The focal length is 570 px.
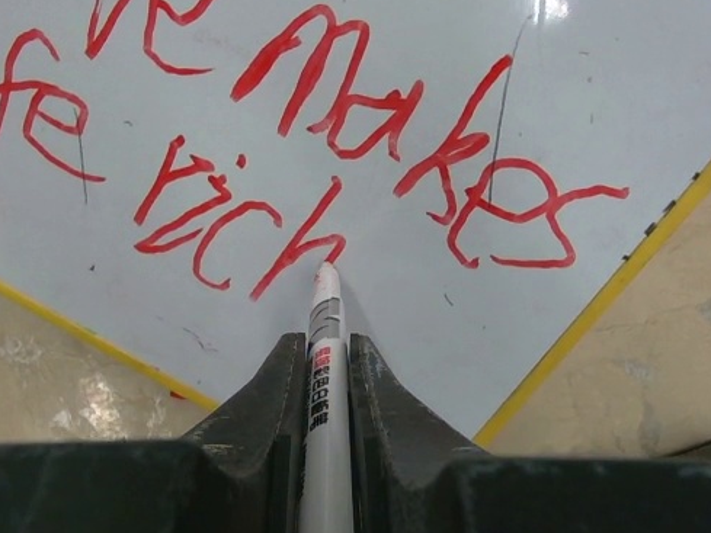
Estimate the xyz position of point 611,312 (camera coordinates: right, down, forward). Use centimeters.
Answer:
(16.6, 3.0, 37.6)

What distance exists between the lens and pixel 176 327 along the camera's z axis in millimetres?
217

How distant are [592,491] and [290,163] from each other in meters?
0.164

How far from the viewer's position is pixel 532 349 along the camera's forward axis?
7.79 inches

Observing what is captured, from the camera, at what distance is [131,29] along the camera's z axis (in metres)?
0.179

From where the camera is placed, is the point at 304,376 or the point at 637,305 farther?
the point at 637,305

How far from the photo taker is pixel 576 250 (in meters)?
0.181

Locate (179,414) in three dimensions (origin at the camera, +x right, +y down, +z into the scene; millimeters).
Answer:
(-101, 85, 321)

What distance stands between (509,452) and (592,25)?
10.35 inches

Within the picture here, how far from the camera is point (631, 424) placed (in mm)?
364

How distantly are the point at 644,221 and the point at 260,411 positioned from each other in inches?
5.42

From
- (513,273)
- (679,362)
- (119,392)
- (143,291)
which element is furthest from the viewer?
(679,362)

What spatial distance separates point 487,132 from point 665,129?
0.050m

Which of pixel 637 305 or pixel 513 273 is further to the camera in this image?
pixel 637 305

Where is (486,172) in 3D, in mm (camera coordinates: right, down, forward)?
(40, -29, 176)

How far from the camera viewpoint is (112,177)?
19.7 centimetres

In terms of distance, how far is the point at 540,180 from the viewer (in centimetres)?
17.5

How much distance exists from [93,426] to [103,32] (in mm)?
221

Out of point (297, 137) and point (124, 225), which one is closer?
point (297, 137)

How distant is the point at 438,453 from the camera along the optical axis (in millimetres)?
77

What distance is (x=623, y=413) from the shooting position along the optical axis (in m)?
0.365

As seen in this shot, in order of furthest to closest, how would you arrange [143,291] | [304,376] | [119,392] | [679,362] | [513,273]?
[679,362], [119,392], [143,291], [513,273], [304,376]

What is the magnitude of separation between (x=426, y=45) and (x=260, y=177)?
0.219 ft
